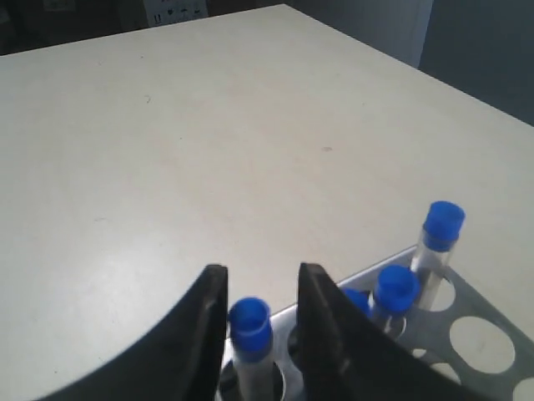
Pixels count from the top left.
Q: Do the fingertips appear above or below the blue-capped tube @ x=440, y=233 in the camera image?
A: Below
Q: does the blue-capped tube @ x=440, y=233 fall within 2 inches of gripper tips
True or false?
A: False
